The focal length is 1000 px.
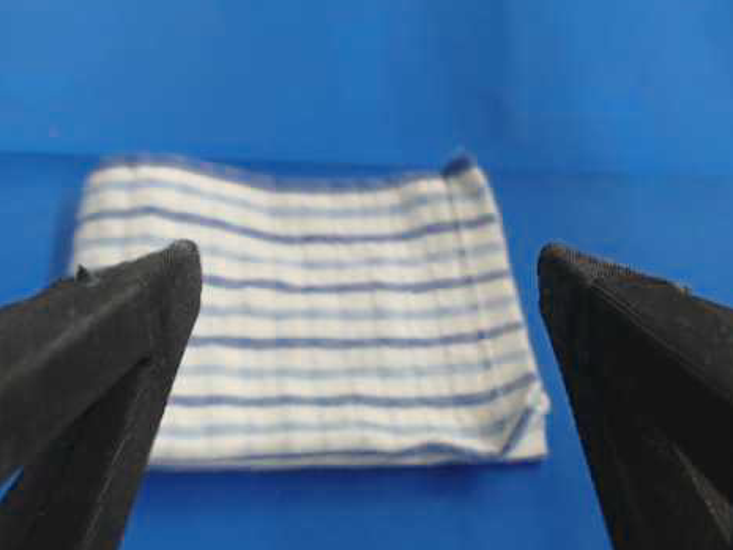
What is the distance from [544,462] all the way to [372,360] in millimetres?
76

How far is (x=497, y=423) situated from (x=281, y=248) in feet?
0.38

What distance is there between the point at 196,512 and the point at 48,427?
263mm

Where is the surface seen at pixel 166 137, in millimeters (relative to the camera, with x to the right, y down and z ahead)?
(-93, -63, 459)

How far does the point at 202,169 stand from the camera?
1.374 feet

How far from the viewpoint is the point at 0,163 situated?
1.437 feet

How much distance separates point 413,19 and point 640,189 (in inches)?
5.92

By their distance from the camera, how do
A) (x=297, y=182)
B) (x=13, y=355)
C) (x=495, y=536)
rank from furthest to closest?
(x=297, y=182), (x=495, y=536), (x=13, y=355)

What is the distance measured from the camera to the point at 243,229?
0.41 meters

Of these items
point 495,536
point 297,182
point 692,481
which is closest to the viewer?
point 692,481

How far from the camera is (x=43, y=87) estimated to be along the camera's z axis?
46.7cm

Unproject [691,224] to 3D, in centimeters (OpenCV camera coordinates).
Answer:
(15.2, -2.3, 46.6)

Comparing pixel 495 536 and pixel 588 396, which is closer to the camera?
pixel 588 396

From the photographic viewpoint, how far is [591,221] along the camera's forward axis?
46.0 centimetres

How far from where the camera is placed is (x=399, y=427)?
1.225ft

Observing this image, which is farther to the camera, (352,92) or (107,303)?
(352,92)

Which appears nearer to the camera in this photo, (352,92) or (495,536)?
(495,536)

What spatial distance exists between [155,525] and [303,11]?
28.2 cm

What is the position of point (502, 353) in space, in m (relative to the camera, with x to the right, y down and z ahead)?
(0.053, 0.031, 0.395)

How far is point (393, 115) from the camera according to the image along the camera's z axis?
48.3 centimetres

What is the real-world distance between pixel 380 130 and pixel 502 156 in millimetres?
59

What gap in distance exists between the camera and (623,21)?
21.50 inches

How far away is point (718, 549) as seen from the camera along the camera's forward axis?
12.1cm
